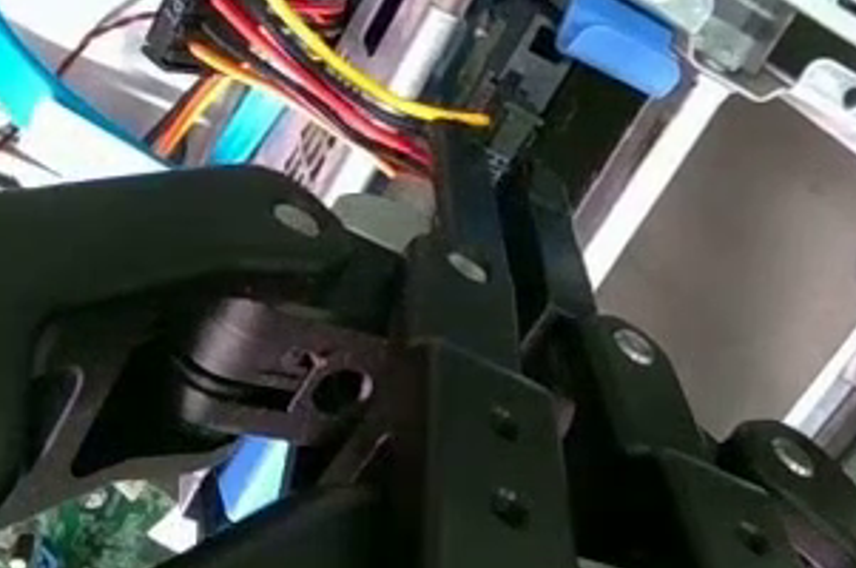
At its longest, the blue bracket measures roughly 1.9 cm.
